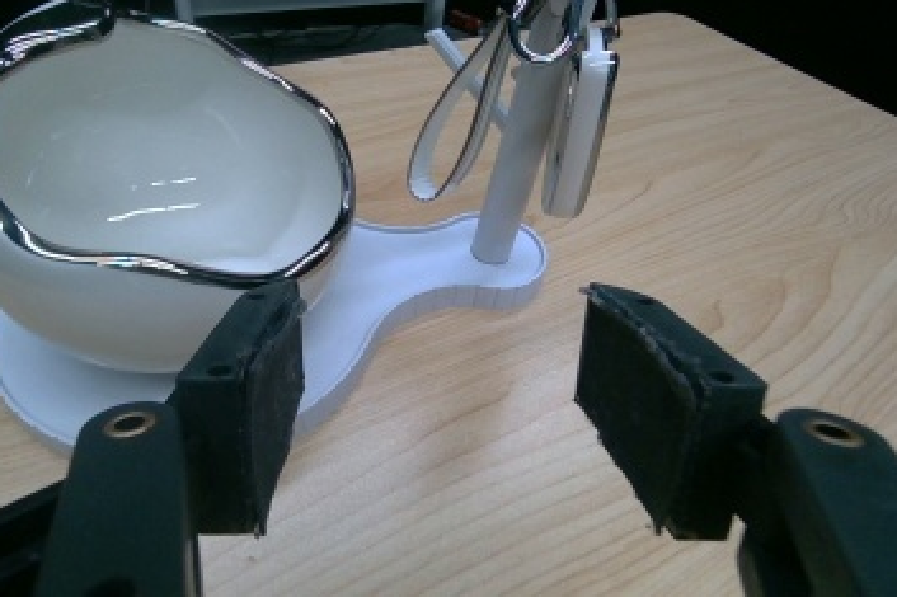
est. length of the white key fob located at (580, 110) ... 6.5 cm.
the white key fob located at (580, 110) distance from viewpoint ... 18.1 cm.
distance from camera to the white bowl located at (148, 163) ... 23.6 cm.
